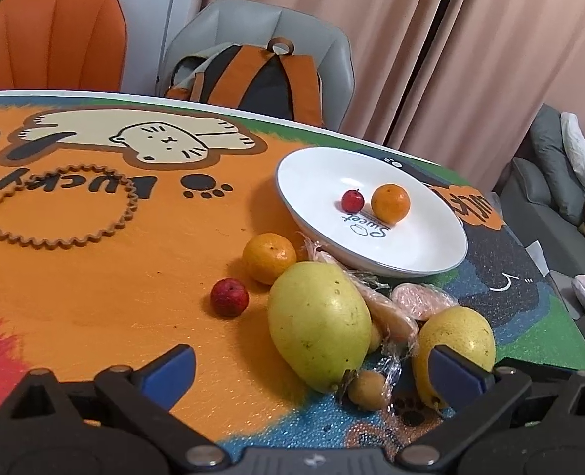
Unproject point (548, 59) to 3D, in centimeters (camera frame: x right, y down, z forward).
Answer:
(138.1, -101.8, 148.3)

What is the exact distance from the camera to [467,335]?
0.216 m

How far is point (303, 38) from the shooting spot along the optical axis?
83.9cm

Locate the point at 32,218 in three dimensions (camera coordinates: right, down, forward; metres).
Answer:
(-0.227, -0.020, 0.263)

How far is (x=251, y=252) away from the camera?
0.879ft

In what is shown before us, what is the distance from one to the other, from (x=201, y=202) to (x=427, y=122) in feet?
5.306

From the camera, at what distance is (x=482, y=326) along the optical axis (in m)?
0.225

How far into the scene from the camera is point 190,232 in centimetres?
30.7

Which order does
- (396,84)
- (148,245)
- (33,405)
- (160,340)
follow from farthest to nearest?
1. (396,84)
2. (148,245)
3. (160,340)
4. (33,405)

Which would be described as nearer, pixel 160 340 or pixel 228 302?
pixel 160 340

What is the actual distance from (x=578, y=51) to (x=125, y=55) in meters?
2.264

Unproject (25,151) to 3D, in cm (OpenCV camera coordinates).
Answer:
(-31.0, -10.5, 33.6)

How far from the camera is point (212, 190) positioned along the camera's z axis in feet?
1.196

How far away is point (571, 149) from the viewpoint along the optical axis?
5.383 ft

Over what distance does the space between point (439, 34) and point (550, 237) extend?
3.703ft

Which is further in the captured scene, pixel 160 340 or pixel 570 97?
pixel 570 97

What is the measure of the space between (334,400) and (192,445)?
0.179 m

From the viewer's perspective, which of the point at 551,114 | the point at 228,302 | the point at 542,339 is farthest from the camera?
the point at 551,114

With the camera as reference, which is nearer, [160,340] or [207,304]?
[160,340]

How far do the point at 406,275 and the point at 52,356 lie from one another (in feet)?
0.879

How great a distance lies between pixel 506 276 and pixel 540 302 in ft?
0.191

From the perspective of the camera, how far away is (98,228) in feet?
0.917

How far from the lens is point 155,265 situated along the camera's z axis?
267 millimetres
